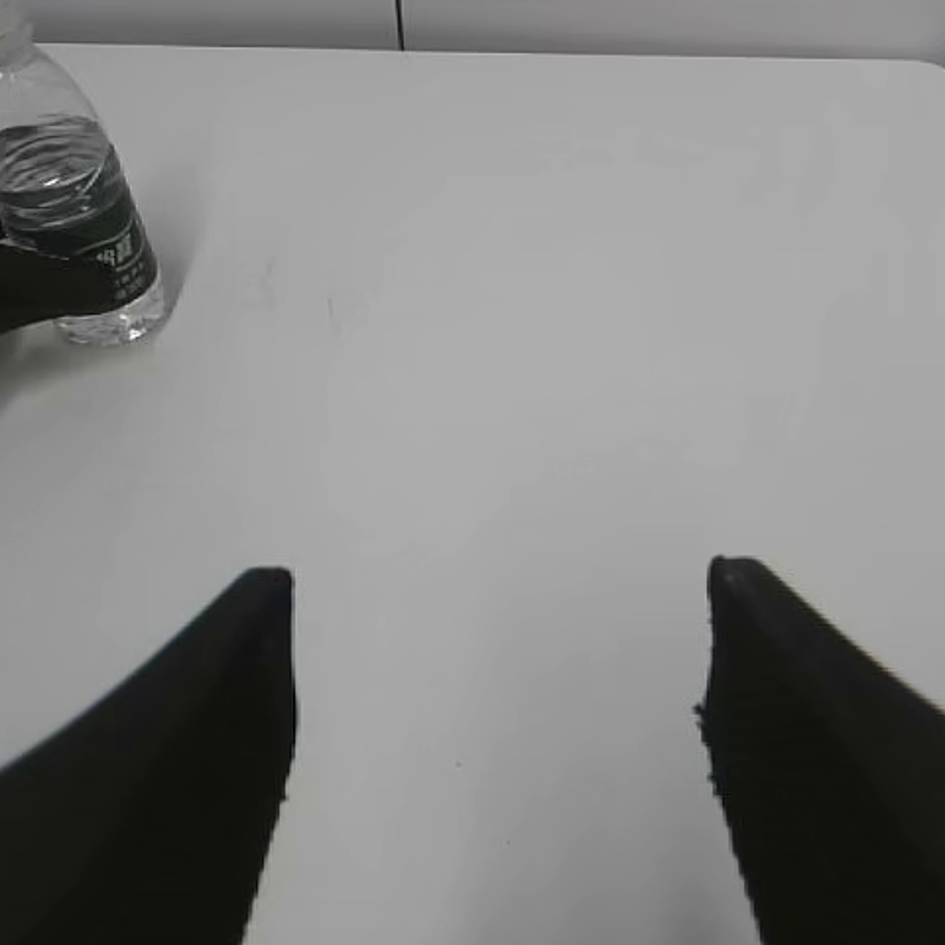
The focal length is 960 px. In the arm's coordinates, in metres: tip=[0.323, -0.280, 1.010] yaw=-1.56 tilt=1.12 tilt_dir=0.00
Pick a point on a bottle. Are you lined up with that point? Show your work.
Bottle: pixel (67, 197)
Going straight down, the gripper lands: below the image
Gap right in the image ≈ -0.177 m
Gap up in the image ≈ 0.291 m
Image right, in the arm's axes = (cos(yaw), sin(yaw)) = (cos(-1.56), sin(-1.56)) = (0.011, -1.000)
Image up, in the arm's axes = (-sin(yaw), cos(yaw)) = (1.000, 0.011)
Move = gap right × image right + gap up × image up = -0.177 × (0.011, -1.000) + 0.291 × (1.000, 0.011) = (0.289, 0.180) m
Goal = tip + move = (0.323, -0.280) + (0.289, 0.180) = (0.612, -0.100) m
Distance to move = √(0.289² + 0.180²) = 0.340 m
Lined up (within 0.02 m)? 0.340 ≥ 0.02, so no
